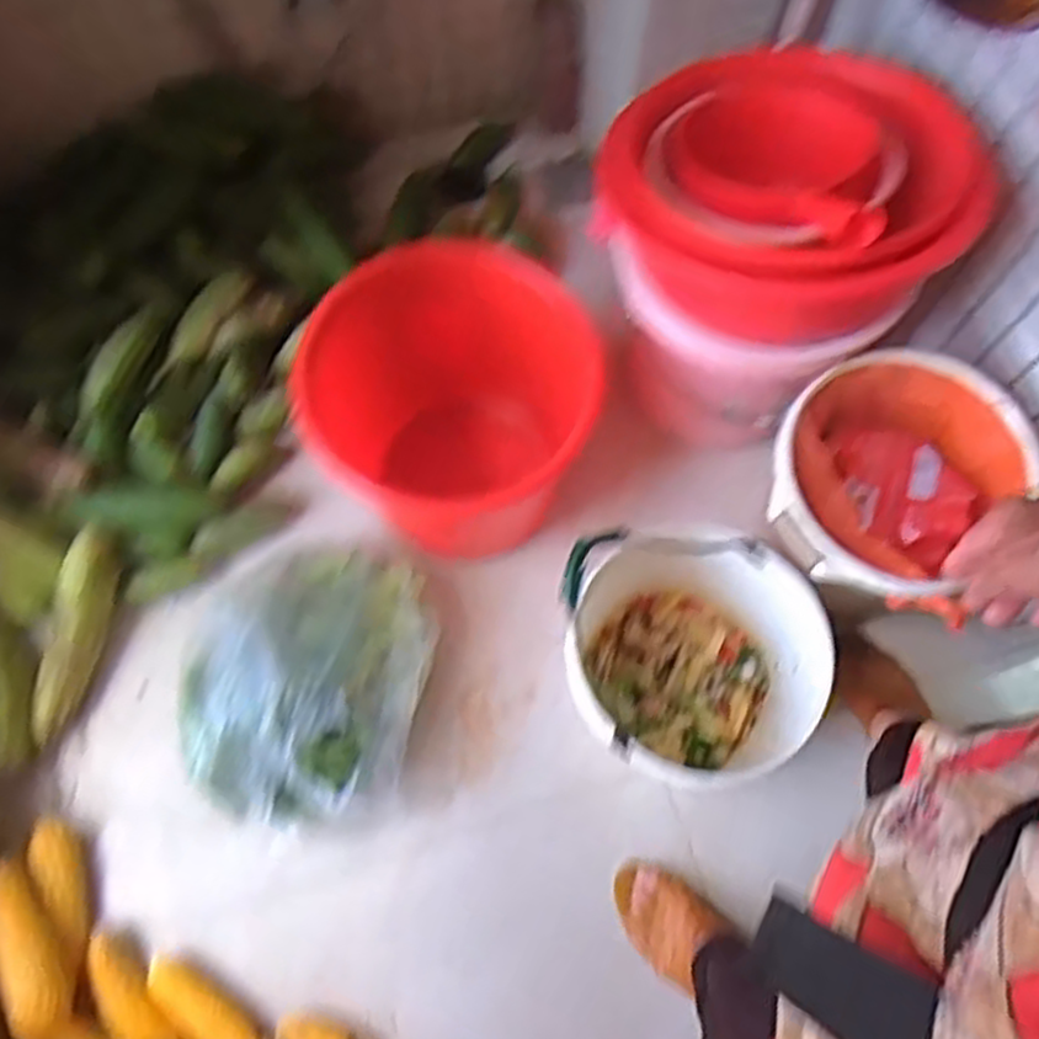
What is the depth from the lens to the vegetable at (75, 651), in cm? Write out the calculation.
Edge pixels: (91, 525), (43, 749)
Physical span parallel to the image plane: about 29.6 cm
Apparent span = sqrt((91 - 43)^2 + (749 - 525)^2) = 229 px
Focal length: about 930 px
Distance = focal length * physical span / apparent span = 930 * 29.6 / 229 = 120.2 cm
